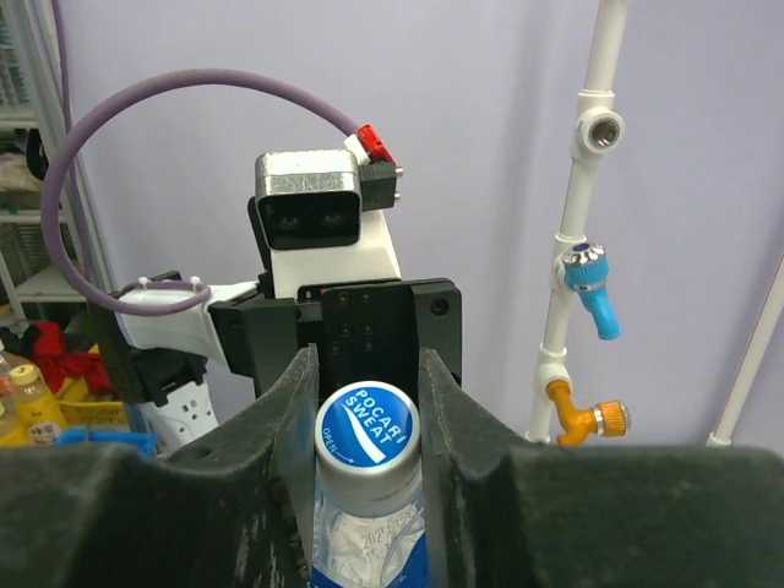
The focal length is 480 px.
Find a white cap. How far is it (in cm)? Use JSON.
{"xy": [369, 422], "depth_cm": 12.8}
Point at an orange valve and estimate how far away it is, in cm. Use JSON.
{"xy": [608, 419], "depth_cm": 51.6}
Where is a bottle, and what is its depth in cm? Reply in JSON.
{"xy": [39, 410], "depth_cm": 72.4}
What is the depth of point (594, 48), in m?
0.443
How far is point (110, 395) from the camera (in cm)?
201.3
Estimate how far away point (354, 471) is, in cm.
11.9
